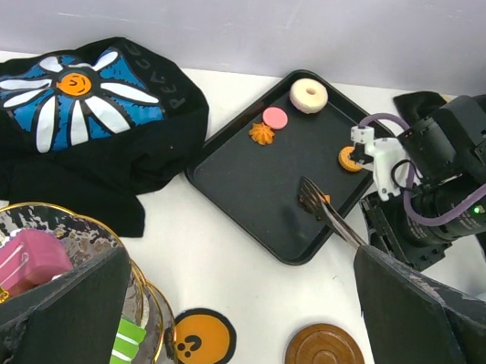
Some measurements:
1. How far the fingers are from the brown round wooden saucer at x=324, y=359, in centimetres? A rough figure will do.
43 cm
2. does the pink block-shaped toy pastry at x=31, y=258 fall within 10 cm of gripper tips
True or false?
False
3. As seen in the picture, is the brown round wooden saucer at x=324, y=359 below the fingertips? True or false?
True
